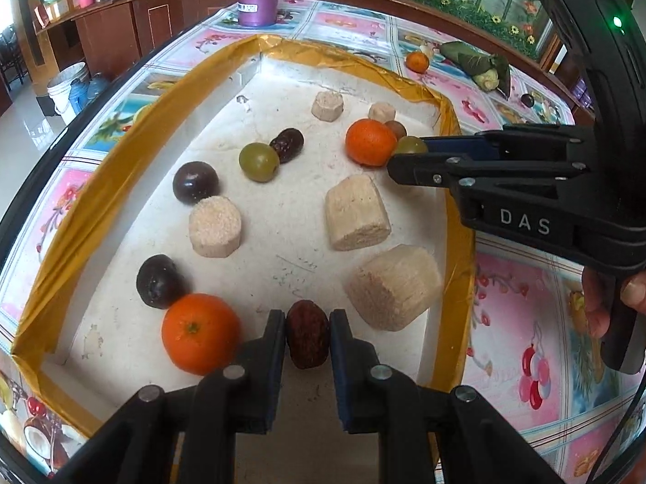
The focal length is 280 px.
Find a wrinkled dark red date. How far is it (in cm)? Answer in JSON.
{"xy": [306, 323], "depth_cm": 11.3}
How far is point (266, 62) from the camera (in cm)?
21.4
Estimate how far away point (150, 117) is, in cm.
13.2
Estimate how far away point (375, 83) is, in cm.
21.4
